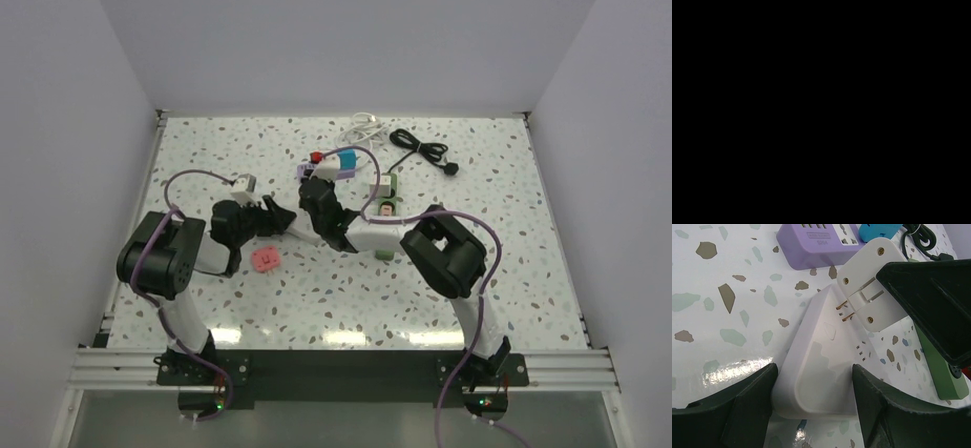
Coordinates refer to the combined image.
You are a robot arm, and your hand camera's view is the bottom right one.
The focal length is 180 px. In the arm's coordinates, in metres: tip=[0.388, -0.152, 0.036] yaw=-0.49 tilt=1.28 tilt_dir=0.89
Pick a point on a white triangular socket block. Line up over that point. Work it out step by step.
White triangular socket block: pixel (821, 364)
Spot straight below the gripper: (814, 367)
Gap right in the picture ≈ -0.004 m
Gap up in the picture ≈ -0.002 m
Picture right, in the arm's axes = (cos(yaw), sin(yaw)) = (cos(-0.49), sin(-0.49)) = (0.882, -0.471)
Picture up, in the arm's axes = (-sin(yaw), cos(yaw)) = (0.471, 0.882)
Move = gap right × picture right + gap up × picture up = -0.004 × (0.882, -0.471) + (-0.002) × (0.471, 0.882) = (-0.004, 0.000) m
Target = tip + move = (0.388, -0.152) + (-0.004, 0.000) = (0.384, -0.152) m
Distance to move = √((-0.004)² + 0.000²) = 0.004 m
Already lined up (within 0.02 m)? 0.004 < 0.02, so yes
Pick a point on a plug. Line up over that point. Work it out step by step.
Plug: pixel (870, 289)
Spot straight below the gripper: (814, 367)
Gap right in the picture ≈ 0.027 m
Gap up in the picture ≈ 0.060 m
Picture right, in the arm's axes = (cos(yaw), sin(yaw)) = (cos(-0.49), sin(-0.49)) = (0.882, -0.471)
Picture up, in the arm's axes = (-sin(yaw), cos(yaw)) = (0.471, 0.882)
Move = gap right × picture right + gap up × picture up = 0.027 × (0.882, -0.471) + 0.060 × (0.471, 0.882) = (0.052, 0.040) m
Target = tip + move = (0.388, -0.152) + (0.052, 0.040) = (0.440, -0.112) m
Distance to move = √(0.052² + 0.040²) = 0.066 m
Already lined up (within 0.02 m)? 0.066 ≥ 0.02, so no
